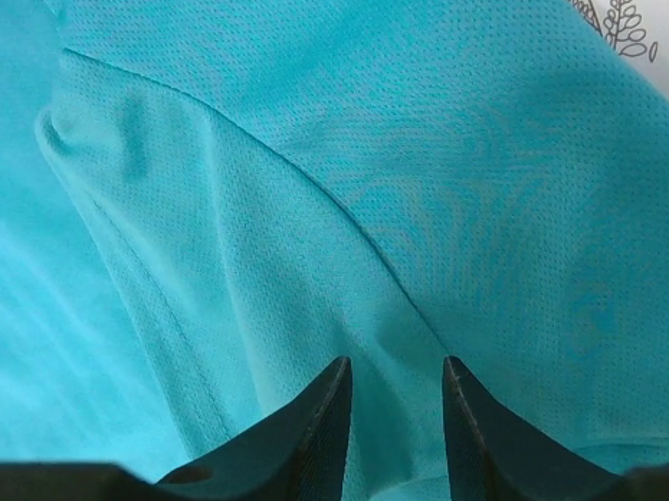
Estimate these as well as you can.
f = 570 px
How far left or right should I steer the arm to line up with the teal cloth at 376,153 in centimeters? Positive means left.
0.5
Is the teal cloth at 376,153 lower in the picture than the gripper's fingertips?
no
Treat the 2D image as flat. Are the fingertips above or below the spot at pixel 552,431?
above
